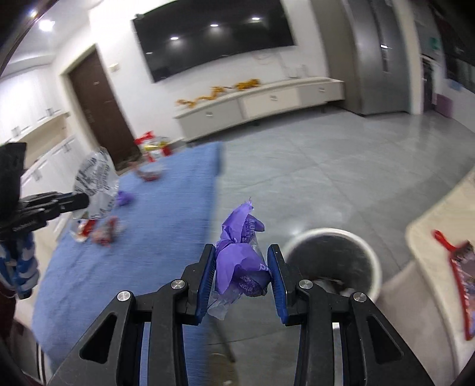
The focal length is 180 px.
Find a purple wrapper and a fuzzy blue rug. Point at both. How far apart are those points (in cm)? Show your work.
Purple wrapper: pixel (240, 264), depth ~ 9.4 cm
Fuzzy blue rug: pixel (166, 208), depth ~ 30.6 cm
Difference across the image ~ 13.4 cm
Depth difference = 30.6 - 9.4 = 21.2 cm
Distance = sqrt(difference across the image**2 + depth difference**2) = sqrt(13.4**2 + 21.2**2) = 25.1 cm
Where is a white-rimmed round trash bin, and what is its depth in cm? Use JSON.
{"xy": [332, 261], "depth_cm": 45.5}
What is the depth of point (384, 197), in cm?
72.7
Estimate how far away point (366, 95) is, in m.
1.30
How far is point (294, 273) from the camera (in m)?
0.09
